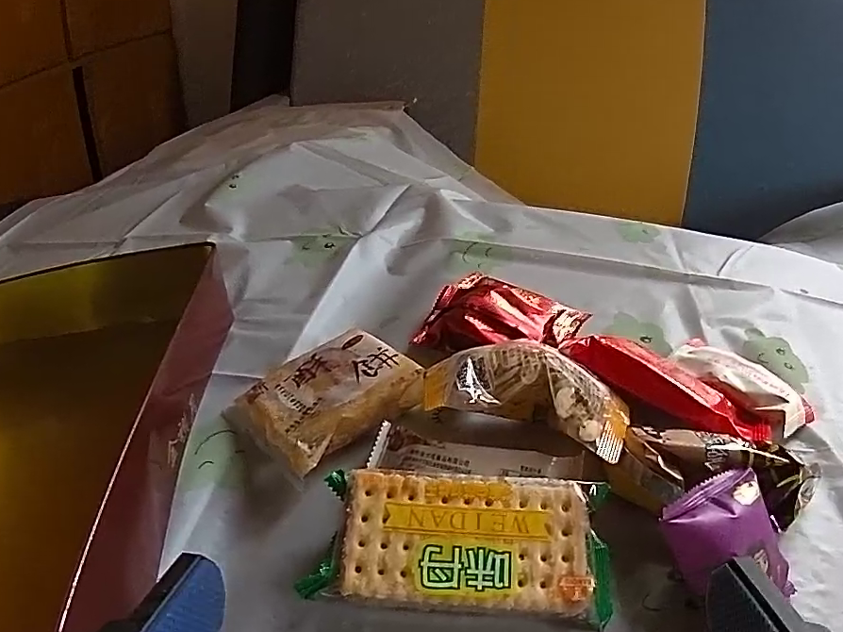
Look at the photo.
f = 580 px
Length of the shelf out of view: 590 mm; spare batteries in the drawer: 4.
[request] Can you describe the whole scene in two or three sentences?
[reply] Several wrapped snacks, including a cracker pack with green ends and red, purple and clear packets, lie in a pile on a white cloth with green flower prints. A shiny gold-coloured open container with a reddish side stands at the left. Behind the cloth are grey, yellow and blue panels, with brown panels at the upper left.
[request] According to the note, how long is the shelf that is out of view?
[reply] The shelf is 590 mm long.
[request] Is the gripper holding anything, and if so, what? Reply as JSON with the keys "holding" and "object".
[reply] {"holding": false, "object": null}
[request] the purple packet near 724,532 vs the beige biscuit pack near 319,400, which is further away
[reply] beige biscuit pack
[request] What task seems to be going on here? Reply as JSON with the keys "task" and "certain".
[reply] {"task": "possibly picking up wrapped snacks and putting them in a container", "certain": false}
